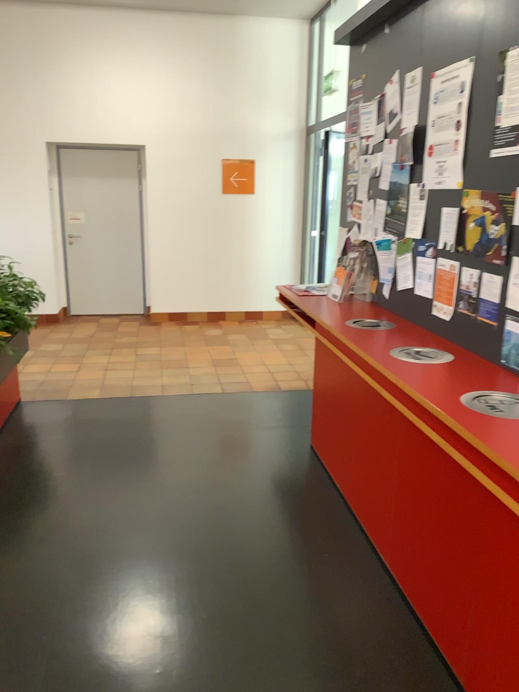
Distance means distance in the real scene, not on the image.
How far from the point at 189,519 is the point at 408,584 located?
1132mm

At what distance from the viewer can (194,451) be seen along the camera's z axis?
3.65 m

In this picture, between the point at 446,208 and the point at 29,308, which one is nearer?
the point at 446,208

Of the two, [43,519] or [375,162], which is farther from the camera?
[375,162]

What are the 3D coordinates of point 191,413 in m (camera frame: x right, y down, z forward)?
(-0.49, 0.55, 4.26)

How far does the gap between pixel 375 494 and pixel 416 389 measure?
64cm

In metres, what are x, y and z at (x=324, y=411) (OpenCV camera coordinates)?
(0.37, 0.41, 3.28)

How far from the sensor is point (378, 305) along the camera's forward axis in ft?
11.9

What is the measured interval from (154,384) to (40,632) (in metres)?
2.82

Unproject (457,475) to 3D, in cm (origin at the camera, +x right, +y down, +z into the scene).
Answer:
(64, 44, 186)

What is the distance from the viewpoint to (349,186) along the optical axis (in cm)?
414

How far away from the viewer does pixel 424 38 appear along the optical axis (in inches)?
119

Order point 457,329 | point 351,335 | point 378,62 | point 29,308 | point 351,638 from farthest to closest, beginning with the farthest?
1. point 29,308
2. point 378,62
3. point 351,335
4. point 457,329
5. point 351,638

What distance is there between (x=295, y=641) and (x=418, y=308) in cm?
188

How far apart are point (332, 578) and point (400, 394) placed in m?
0.86

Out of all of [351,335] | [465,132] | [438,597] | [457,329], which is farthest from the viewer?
[351,335]

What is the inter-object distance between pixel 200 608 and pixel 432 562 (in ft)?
3.03

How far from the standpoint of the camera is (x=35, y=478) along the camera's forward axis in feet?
10.8

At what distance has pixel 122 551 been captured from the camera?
2.63 m

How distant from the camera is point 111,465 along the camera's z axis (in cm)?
344

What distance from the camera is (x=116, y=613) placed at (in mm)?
2244

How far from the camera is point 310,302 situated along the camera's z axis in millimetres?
3834

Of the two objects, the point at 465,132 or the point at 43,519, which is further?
the point at 43,519
